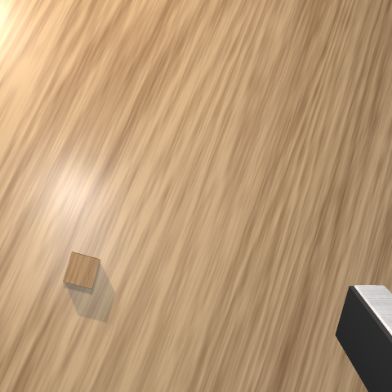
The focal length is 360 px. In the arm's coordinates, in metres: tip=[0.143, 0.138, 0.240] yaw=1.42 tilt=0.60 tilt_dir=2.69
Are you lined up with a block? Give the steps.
Block: pixel (82, 270)
Where the gripper would land if lowered straight down: (96, 261)
Offset right in the image ≈ -0.015 m
Offset up in the image ≈ -0.009 m
Image right, in the arm's axes = (cos(yaw), sin(yaw)) = (cos(1.42), sin(1.42)) = (0.150, 0.989)
Image up, in the arm's axes = (-sin(yaw), cos(yaw)) = (-0.989, 0.150)
Move = offset right · image right + offset up · image up = -0.015 · (0.150, 0.989) + (-0.009) · (-0.989, 0.150) = (0.007, -0.016) m
Goal = tip + move = (0.143, 0.138) + (0.007, -0.016) = (0.150, 0.122) m
Distance to move = √(0.007² + (-0.016)²) = 0.017 m
Lined up (within 0.02 m)? 0.017 < 0.02, so yes
